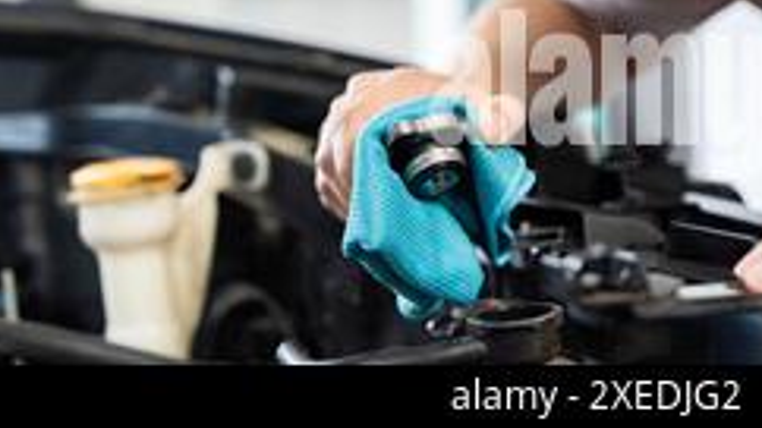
Camera-to-yellow reservoir cap range?

112.4 centimetres.

What's the grasp width for the coolant reservoir?

8.4 centimetres.

Actual length of the yellow reservoir cap, please.

6.3 centimetres.

The coolant reservoir is how far from the camera?

111.2 centimetres.

